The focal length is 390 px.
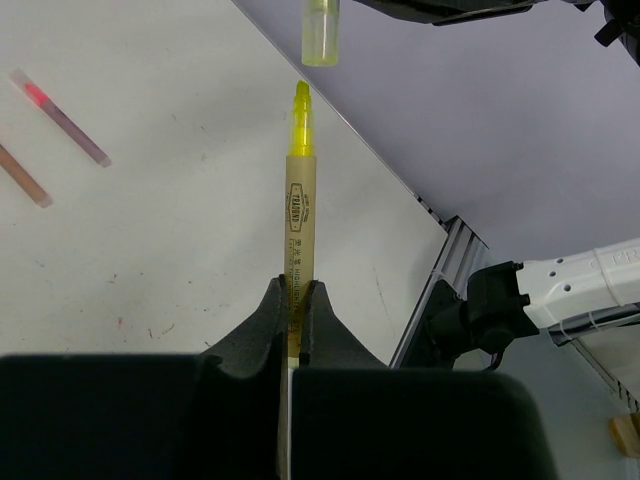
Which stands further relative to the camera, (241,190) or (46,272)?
(241,190)

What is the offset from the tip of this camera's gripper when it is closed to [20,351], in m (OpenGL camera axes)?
(-0.213, -0.062, -0.135)

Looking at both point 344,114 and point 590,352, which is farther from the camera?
point 590,352

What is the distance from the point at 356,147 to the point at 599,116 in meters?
0.359

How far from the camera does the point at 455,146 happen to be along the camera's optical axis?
67.6 cm

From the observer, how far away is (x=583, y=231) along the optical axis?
655mm

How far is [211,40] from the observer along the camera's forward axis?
0.581 metres

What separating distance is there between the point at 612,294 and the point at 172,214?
45.2cm

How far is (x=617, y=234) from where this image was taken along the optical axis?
0.633 metres

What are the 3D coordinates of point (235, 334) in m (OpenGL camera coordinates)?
(-0.020, -0.022, -0.092)

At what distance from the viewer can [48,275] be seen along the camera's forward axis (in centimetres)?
31.7

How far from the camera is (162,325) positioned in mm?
351

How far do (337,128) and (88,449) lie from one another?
2.207 feet

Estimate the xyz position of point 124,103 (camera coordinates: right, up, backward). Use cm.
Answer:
(-22.0, 15.8, -44.0)

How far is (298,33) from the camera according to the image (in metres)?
0.697

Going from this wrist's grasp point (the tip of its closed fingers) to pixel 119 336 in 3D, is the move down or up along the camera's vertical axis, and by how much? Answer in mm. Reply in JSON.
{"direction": "down", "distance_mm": 61}

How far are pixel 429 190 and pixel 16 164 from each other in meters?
0.624

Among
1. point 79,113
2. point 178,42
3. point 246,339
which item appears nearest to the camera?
point 246,339

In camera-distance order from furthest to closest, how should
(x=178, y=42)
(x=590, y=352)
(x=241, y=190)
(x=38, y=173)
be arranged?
(x=590, y=352) → (x=178, y=42) → (x=241, y=190) → (x=38, y=173)

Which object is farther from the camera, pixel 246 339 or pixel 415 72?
pixel 415 72

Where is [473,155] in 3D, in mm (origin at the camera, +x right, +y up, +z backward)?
(266, 150, -670)

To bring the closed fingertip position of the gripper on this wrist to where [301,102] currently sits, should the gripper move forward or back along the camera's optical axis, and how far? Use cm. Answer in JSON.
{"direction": "back", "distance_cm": 1.8}

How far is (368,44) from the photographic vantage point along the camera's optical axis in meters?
0.652

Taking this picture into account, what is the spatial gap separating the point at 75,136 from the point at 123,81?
0.110 m

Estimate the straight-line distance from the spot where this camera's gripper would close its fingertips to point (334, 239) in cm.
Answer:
38.4

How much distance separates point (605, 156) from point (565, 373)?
397 mm

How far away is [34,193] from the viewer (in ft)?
1.102
